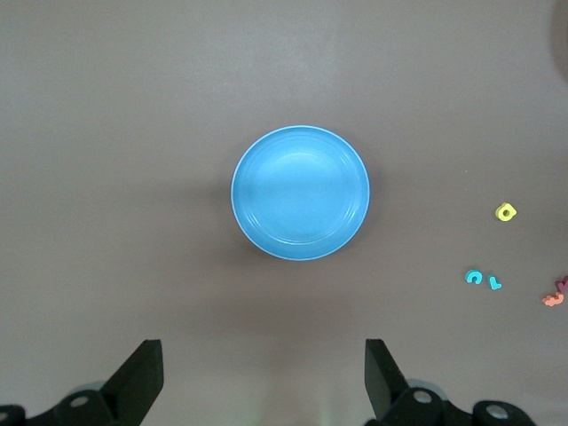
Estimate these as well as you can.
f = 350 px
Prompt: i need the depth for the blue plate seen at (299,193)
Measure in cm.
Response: Depth: 51.2 cm.

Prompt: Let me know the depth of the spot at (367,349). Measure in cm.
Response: About 14.3 cm from the camera.

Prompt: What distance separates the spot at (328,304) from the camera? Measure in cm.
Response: Roughly 57.0 cm.

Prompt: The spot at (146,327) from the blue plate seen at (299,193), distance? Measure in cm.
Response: Roughly 34.0 cm.

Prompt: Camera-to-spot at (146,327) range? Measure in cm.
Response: Close to 57.3 cm.

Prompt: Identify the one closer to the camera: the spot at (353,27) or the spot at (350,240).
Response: Pretty sure it's the spot at (353,27).

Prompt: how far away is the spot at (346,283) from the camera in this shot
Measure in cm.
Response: It's about 56.0 cm away.

